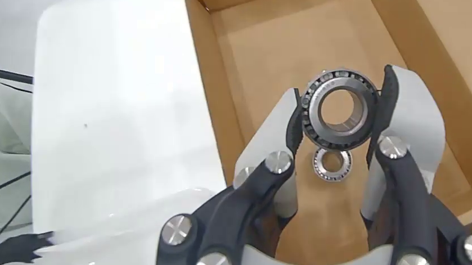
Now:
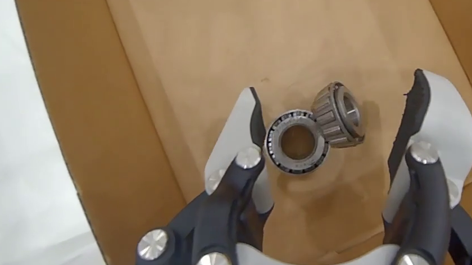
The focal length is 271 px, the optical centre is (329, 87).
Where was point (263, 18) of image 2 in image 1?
hidden
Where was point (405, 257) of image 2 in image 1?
on the gripper
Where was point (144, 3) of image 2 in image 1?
[246, 76]
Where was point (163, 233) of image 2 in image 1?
on the gripper
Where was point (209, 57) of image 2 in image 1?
hidden
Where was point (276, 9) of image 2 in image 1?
hidden
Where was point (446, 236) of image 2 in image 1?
on the gripper
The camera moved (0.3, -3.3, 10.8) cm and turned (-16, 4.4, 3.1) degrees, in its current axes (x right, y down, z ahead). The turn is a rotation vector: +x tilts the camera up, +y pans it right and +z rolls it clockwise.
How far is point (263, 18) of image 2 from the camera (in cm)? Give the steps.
In image 1: hidden, so can't triangulate
Estimated depth: about 17.5 cm
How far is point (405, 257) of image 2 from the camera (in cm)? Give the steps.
In image 1: it moves with the camera, so can't triangulate
Estimated depth: about 5.7 cm
